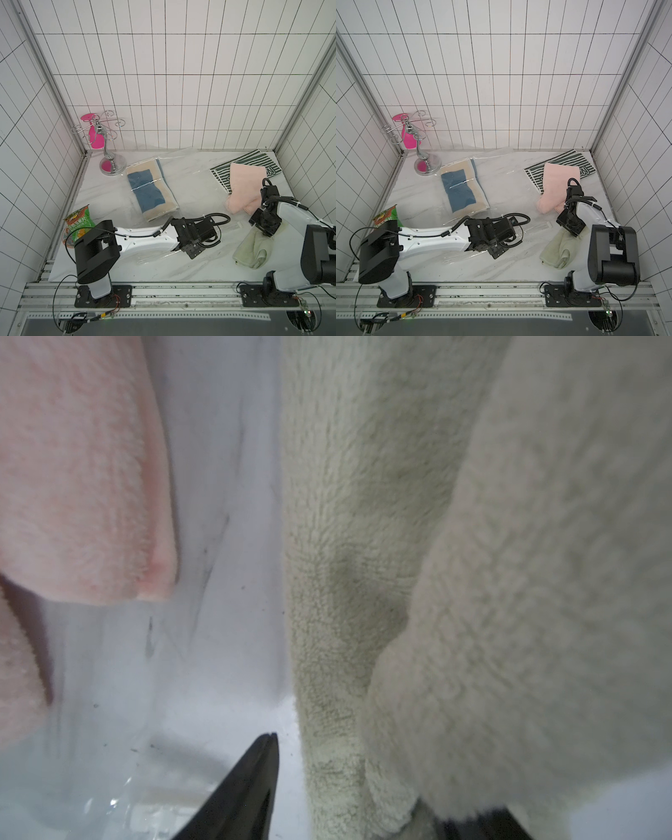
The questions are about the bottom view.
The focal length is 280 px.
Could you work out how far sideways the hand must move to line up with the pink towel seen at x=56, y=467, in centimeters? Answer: The left-right offset of the pink towel seen at x=56, y=467 with respect to the end effector is 7.2 cm left.
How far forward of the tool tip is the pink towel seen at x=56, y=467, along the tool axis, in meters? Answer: The forward offset of the pink towel seen at x=56, y=467 from the gripper's fingertips along the gripper's pointing direction is 0.009 m.
